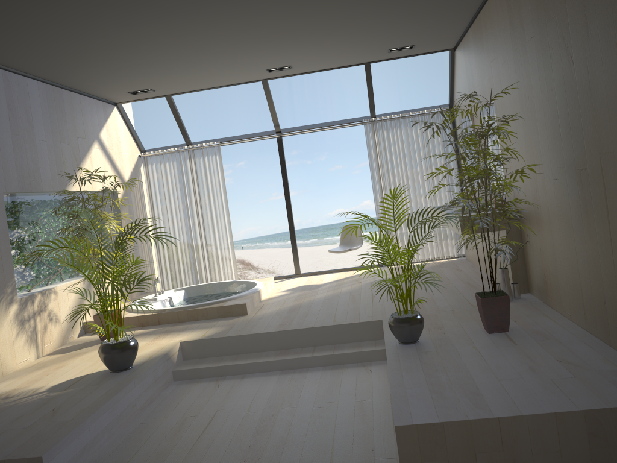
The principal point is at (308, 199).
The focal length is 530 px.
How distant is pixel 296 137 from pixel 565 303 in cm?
1448

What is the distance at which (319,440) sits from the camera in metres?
3.11

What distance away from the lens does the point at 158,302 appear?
21.1ft

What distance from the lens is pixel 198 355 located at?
4.82 metres

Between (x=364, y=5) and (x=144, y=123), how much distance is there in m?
13.1

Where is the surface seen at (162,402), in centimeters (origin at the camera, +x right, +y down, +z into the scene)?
(-112, 156, 410)

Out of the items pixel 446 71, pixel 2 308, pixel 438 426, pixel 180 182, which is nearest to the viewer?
pixel 438 426

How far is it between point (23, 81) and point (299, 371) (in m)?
3.90

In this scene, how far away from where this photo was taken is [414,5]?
16.1 feet

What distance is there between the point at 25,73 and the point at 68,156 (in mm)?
1010

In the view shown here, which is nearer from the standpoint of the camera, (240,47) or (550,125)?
(550,125)

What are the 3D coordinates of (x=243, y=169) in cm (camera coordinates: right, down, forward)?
(-216, -101, 1775)

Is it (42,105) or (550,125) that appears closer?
(550,125)

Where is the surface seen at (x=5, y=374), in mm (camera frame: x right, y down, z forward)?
(-2568, 1482, 4515)

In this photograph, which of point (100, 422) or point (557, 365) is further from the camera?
point (100, 422)

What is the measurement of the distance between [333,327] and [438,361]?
1.42 meters

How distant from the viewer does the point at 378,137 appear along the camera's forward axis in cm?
744

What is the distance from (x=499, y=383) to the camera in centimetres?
292

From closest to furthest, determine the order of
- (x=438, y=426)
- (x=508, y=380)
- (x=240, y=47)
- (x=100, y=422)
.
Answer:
(x=438, y=426) → (x=508, y=380) → (x=100, y=422) → (x=240, y=47)

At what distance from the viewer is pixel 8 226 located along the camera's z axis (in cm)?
487

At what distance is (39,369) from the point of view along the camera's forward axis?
4.53 meters

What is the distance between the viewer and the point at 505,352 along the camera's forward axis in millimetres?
3396

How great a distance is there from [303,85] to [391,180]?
11165 millimetres
